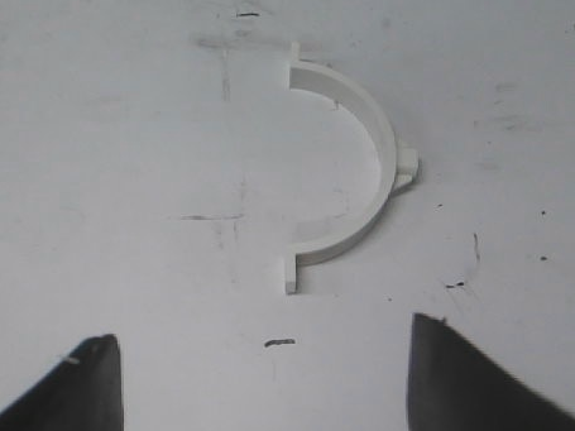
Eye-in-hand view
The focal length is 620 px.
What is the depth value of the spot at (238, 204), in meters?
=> I'd estimate 0.351 m.
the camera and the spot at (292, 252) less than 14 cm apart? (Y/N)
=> N
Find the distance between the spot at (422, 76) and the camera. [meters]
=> Around 0.390 m.
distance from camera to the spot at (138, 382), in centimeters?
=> Close to 30.9 cm.
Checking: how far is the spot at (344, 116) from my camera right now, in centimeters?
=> It's about 37.8 cm away.
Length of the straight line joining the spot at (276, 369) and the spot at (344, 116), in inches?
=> Roughly 6.2 in.
